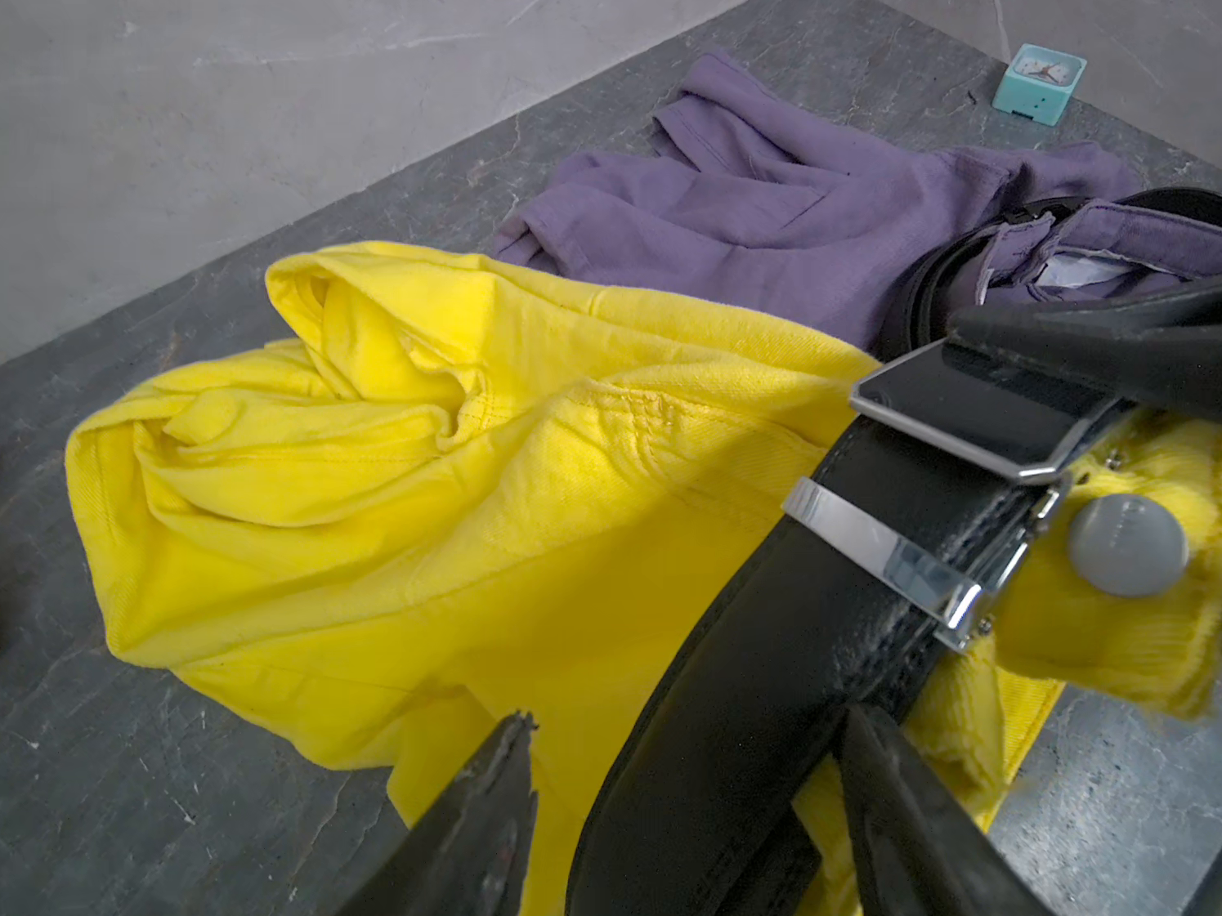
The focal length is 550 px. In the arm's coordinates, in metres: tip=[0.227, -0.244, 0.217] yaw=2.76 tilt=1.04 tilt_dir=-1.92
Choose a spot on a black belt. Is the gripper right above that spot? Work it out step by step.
Black belt: at (753, 651)
Where the gripper would land: (689, 751)
Error right in the image ≈ 0.011 m
Error up in the image ≈ 0.014 m
Image right, in the arm's axes = (cos(yaw), sin(yaw)) = (cos(2.76), sin(2.76)) = (-0.928, 0.372)
Image up, in the arm's axes = (-sin(yaw), cos(yaw)) = (-0.372, -0.928)
Move = error right × image right + error up × image up = 0.011 × (-0.928, 0.372) + 0.014 × (-0.372, -0.928) = (-0.015, -0.009) m
Goal = tip + move = (0.227, -0.244) + (-0.015, -0.009) = (0.212, -0.253) m
Distance to move = √((-0.015)² + (-0.009)²) = 0.017 m
Lined up (within 0.02 m)? 0.017 < 0.02, so yes
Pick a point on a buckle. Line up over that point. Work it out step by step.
Buckle: at (973, 414)
Where the gripper would land: (689, 751)
Error right in the image ≈ 0.054 m
Error up in the image ≈ 0.049 m
Image right, in the arm's axes = (cos(yaw), sin(yaw)) = (cos(2.76), sin(2.76)) = (-0.928, 0.372)
Image up, in the arm's axes = (-sin(yaw), cos(yaw)) = (-0.372, -0.928)
Move = error right × image right + error up × image up = 0.054 × (-0.928, 0.372) + 0.049 × (-0.372, -0.928) = (-0.068, -0.025) m
Goal = tip + move = (0.227, -0.244) + (-0.068, -0.025) = (0.159, -0.269) m
Distance to move = √((-0.068)² + (-0.025)²) = 0.072 m
Lined up to begin with (within 0.02 m)? 0.072 ≥ 0.02, so no
